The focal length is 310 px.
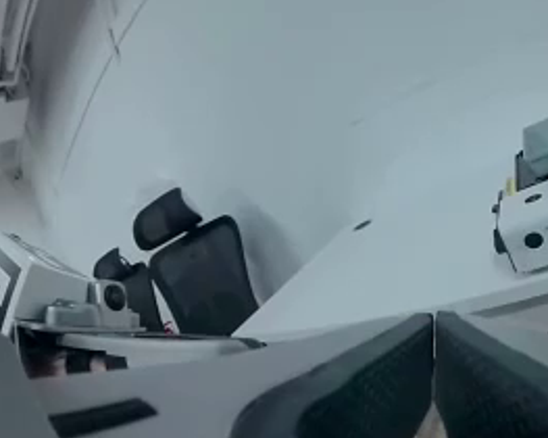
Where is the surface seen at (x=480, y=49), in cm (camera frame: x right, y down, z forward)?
(50.4, -45.4, 62.5)

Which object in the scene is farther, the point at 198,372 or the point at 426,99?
the point at 426,99

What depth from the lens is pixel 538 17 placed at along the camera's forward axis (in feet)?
1.62

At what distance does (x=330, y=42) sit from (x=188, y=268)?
3.519ft

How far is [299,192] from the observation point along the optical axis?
1.23 metres

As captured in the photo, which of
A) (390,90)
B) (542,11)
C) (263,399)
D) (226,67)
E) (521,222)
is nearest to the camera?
(263,399)

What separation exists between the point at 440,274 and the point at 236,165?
105.5 centimetres

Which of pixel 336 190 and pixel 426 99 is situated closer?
pixel 426 99

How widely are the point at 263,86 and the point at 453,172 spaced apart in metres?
0.73

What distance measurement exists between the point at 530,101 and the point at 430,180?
390mm

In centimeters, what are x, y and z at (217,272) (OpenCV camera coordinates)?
(-23.5, 21.7, 142.9)

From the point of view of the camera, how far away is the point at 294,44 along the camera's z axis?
972 mm

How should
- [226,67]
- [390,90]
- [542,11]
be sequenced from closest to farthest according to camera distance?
[542,11] → [390,90] → [226,67]

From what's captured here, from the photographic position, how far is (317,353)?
8.8 cm

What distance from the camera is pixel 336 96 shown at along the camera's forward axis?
3.137 feet

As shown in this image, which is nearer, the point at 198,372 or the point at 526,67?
the point at 198,372

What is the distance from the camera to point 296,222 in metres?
1.30

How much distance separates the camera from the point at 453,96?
726mm

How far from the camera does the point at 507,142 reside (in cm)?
67.5

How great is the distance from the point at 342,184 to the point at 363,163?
118 mm

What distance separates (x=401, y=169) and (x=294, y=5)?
64.0cm

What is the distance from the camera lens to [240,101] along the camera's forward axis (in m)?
1.22

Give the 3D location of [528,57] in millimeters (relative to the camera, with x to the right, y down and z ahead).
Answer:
(615, -420, 551)
